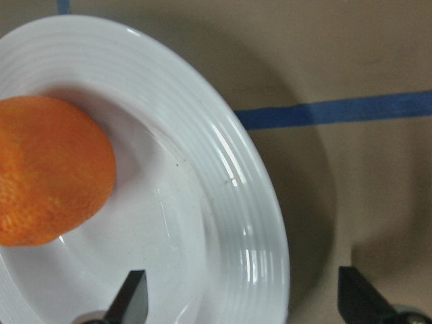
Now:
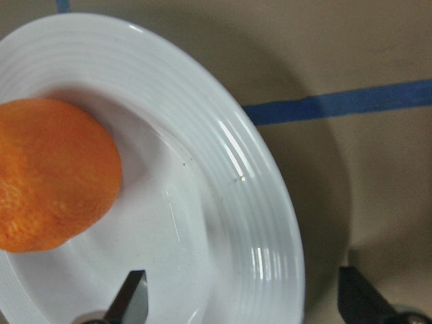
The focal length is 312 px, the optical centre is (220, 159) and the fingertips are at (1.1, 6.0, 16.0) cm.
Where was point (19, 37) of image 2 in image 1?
[19, 36]
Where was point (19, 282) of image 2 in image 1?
[8, 276]
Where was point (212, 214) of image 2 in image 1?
[202, 214]
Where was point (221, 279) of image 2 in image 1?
[210, 278]
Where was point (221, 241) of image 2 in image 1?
[210, 240]
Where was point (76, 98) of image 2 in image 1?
[74, 97]
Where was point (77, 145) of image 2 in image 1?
[73, 143]
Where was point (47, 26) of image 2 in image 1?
[49, 27]
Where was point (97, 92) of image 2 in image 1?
[95, 92]
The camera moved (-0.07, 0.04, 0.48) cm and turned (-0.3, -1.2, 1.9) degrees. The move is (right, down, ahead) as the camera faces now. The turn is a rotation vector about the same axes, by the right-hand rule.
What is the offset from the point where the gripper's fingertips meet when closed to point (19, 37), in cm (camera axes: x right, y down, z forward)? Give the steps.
Match in image 1: (19, 36)
Lens distortion: small
Without the rotation = (19, 36) rotated by (0.3, 1.2, -1.9) degrees = (24, 42)
Shift in x = 24 − 19 = 5 px, too small to triangulate
Estimated depth ≈ 15.1 cm
Right of the camera = (x − centre x) × depth / focal length = (19 − 220) × 15.1 / 312 = -9.7 cm
Down from the camera = (y − centre y) × depth / focal length = (37 − 159) × 15.1 / 312 = -5.9 cm
Offset = (right, down, depth) − fingertips = (-9.7, -5.9, 15.1) − (1.1, 6.0, 16.0) = (-10.8, -11.9, -0.9) cm
Between the fingers? no
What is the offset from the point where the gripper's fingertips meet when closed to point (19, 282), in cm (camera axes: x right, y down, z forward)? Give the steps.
Match in image 1: (8, 276)
Lens distortion: small
Without the rotation = (8, 276) rotated by (0.3, 1.2, -1.9) degrees = (22, 279)
Shift in x = 22 − 19 = 3 px, too small to triangulate
Estimated depth ≈ 20.8 cm
Right of the camera = (x − centre x) × depth / focal length = (19 − 220) × 20.8 / 312 = -13.4 cm
Down from the camera = (y − centre y) × depth / focal length = (282 − 159) × 20.8 / 312 = 8.2 cm
Offset = (right, down, depth) − fingertips = (-13.4, 8.2, 20.8) − (1.1, 6.0, 16.0) = (-14.5, 2.2, 4.8) cm
Between the fingers? no
